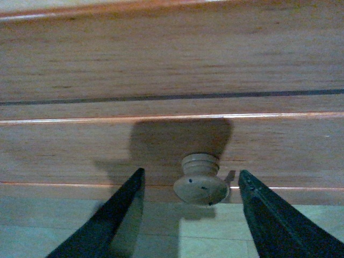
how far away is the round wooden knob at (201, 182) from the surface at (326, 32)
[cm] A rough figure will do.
Around 6 centimetres

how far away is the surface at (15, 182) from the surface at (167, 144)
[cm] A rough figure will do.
Around 13 centimetres

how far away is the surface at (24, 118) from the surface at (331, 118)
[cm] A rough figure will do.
Around 12 centimetres

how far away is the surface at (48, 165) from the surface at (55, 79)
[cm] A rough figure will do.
Around 7 centimetres

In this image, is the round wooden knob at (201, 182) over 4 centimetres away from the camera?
Yes

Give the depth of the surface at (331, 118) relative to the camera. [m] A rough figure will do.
Around 0.08 metres

